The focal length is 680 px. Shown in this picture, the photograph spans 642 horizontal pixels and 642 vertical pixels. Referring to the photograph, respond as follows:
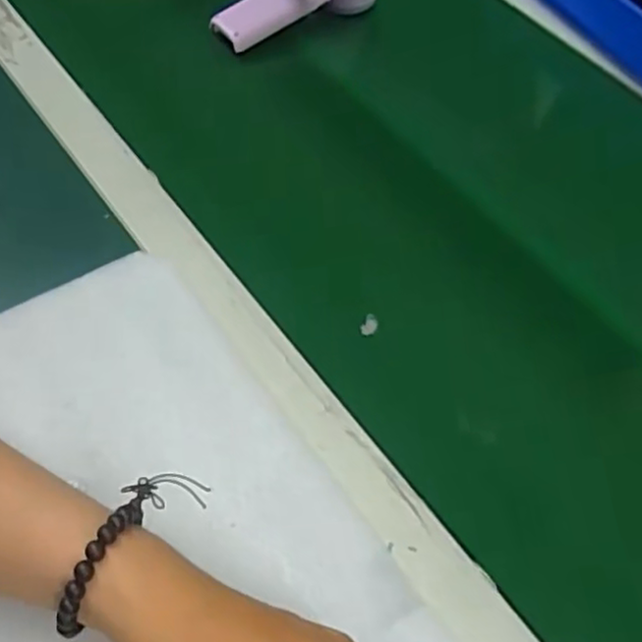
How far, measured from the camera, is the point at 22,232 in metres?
0.430

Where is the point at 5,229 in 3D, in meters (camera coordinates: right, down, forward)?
(-0.219, -0.063, 0.427)

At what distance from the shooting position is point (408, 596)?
350 mm

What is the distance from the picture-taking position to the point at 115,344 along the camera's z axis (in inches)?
14.86

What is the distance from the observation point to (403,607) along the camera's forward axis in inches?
13.54

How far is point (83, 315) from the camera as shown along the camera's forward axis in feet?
1.253

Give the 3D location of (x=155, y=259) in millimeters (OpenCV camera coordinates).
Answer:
(-110, -39, 421)

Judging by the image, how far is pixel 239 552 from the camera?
0.340m

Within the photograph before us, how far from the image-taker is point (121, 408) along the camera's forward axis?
0.361 metres

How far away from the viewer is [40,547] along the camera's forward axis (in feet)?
0.827

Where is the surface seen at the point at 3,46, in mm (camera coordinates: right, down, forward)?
(-270, -231, 527)

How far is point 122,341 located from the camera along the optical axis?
37.8cm
